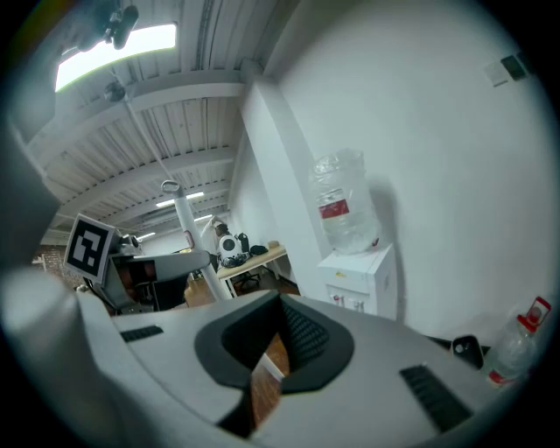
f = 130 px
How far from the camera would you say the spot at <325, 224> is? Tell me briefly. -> That's 23.4 inches.
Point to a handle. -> <181, 218>
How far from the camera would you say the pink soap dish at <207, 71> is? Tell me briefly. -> I'd need a view that shows the pink soap dish, and this one doesn't.
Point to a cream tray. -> I can't answer that: there isn't a cream tray in the photo.
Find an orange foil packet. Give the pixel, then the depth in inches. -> I can't see the orange foil packet here.
